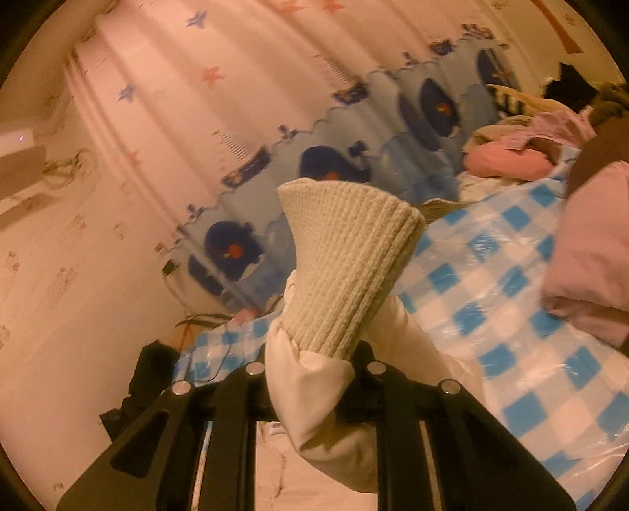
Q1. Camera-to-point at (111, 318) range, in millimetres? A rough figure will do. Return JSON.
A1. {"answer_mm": 839}

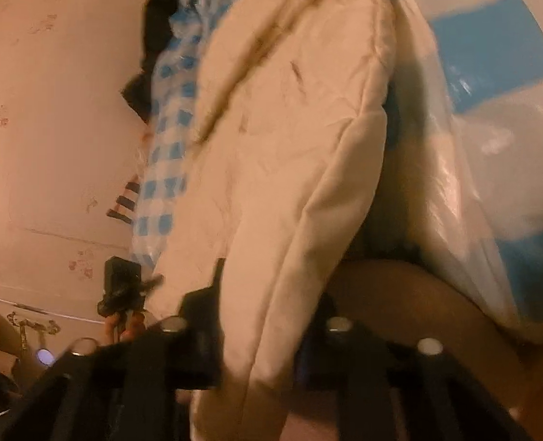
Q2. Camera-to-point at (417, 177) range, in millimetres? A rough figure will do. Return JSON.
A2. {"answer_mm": 133}

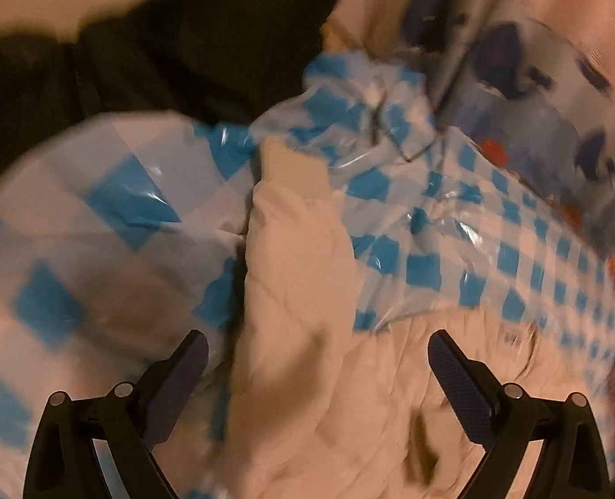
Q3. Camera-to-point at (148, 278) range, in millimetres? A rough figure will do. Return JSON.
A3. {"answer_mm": 149}

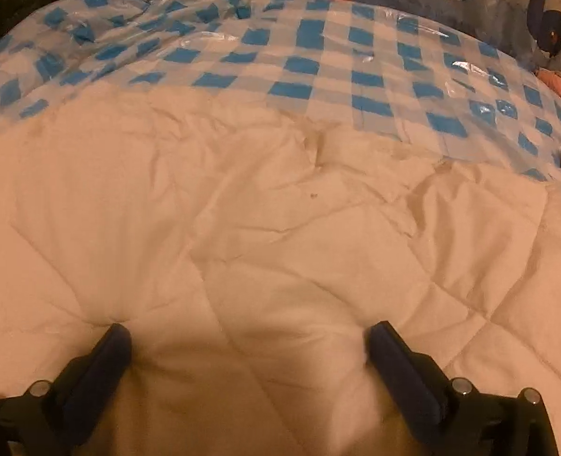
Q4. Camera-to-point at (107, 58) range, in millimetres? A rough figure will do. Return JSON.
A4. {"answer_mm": 425}

